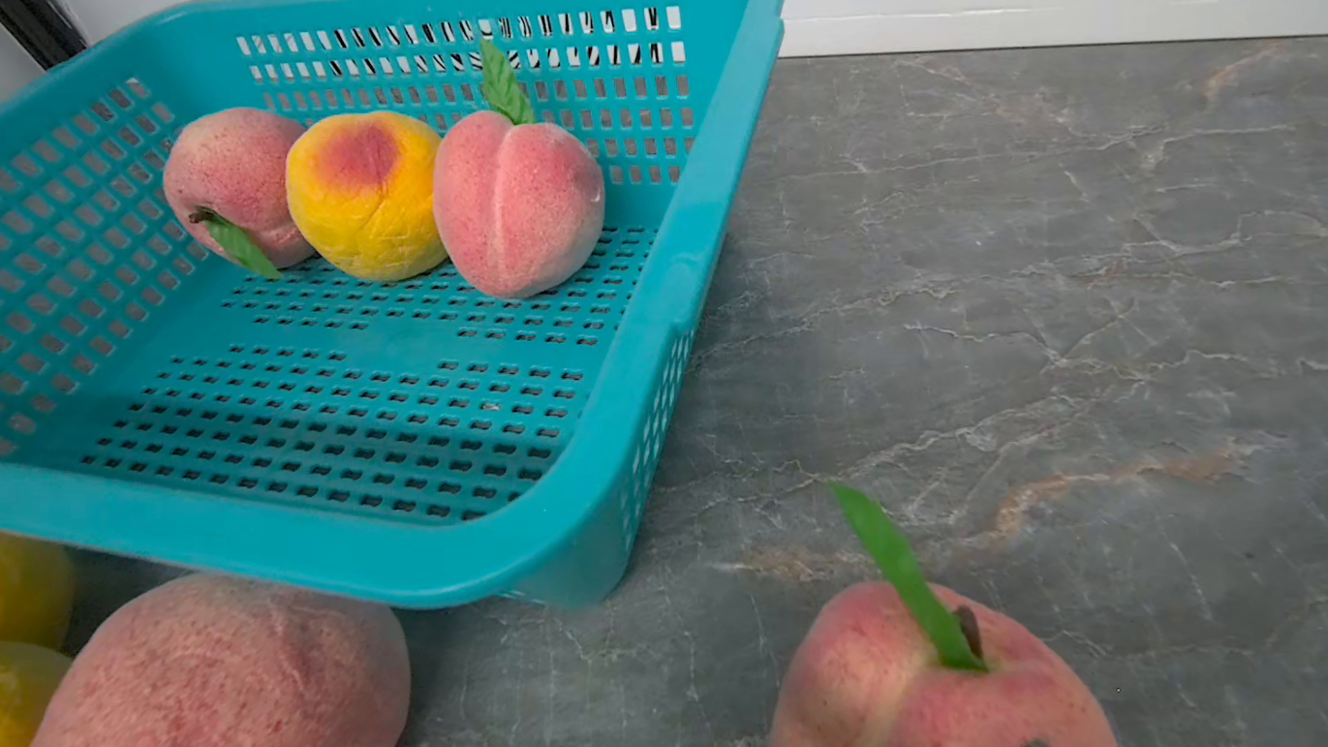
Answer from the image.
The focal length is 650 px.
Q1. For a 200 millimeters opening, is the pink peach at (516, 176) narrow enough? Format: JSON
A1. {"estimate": true}

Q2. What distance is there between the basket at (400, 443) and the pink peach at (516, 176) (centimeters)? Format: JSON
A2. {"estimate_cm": 11.3}

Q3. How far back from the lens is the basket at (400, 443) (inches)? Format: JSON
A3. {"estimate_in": 10.5}

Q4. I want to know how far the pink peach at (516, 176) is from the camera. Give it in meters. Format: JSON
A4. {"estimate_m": 0.265}

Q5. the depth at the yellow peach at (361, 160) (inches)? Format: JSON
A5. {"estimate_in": 11.3}

